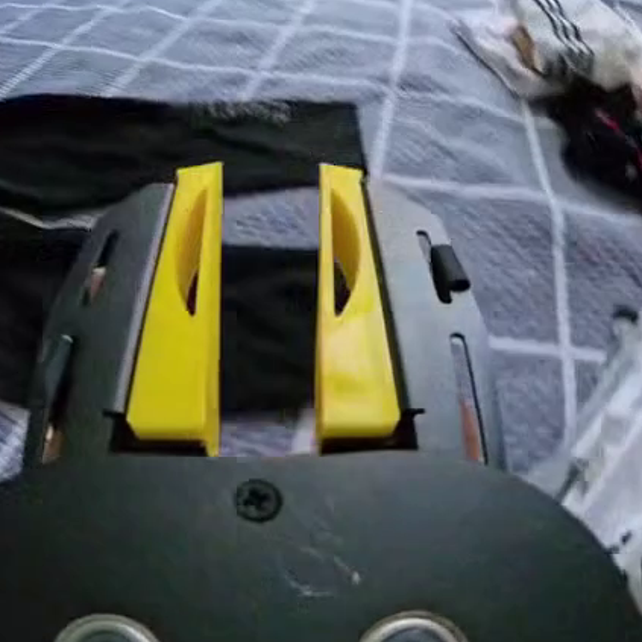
The actual distance between point (548, 32) and point (601, 472) is close to 0.533 m.
Seen from the camera, point (213, 107) lies at a depth of 0.479 m.
Of point (548, 32) and point (355, 0), the one nearer the lens is point (548, 32).
A string stretched from point (213, 107) to point (405, 15) would measure 0.458 m.
A string stretched from point (355, 0) to point (542, 56) would measure 0.426 m.
From where the picture was taken, point (601, 472) is about 0.249 m away.
Looking at point (405, 15) and point (542, 56), what sits nearer the lens is point (542, 56).
